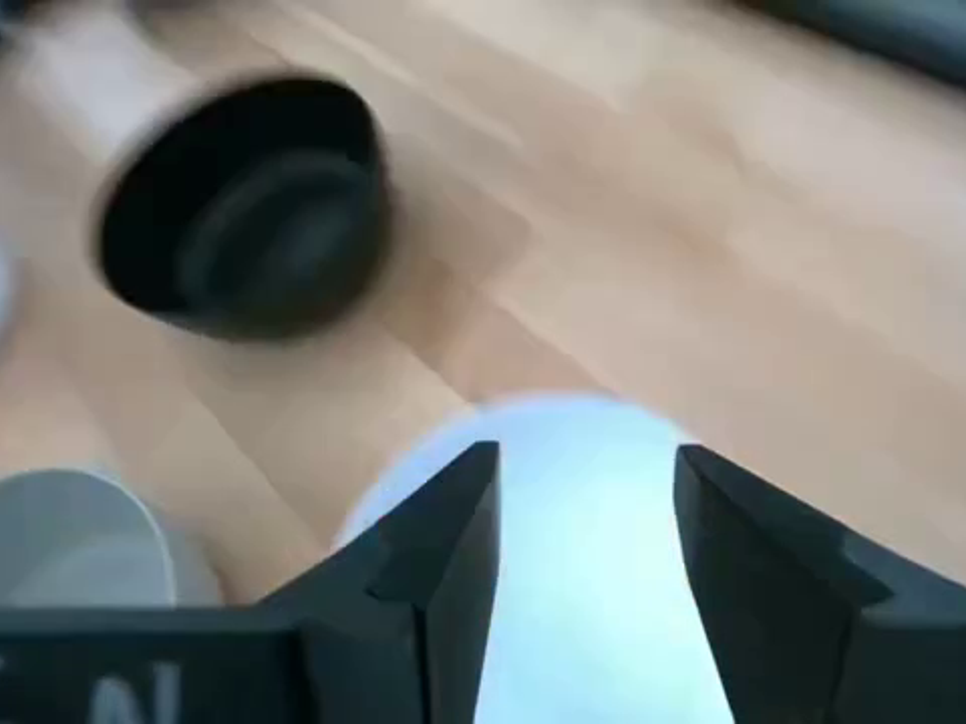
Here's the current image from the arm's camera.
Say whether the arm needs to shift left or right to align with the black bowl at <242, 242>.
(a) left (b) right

a

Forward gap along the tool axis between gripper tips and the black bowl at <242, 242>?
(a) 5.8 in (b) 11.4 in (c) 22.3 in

b

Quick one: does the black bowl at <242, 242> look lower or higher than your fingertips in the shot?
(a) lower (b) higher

b

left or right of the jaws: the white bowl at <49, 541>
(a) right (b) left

b

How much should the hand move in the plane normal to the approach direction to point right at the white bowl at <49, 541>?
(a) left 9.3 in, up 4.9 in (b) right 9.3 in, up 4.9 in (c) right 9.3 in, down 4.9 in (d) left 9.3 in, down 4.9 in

d

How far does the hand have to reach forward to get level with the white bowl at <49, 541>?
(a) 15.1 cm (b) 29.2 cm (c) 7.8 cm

a

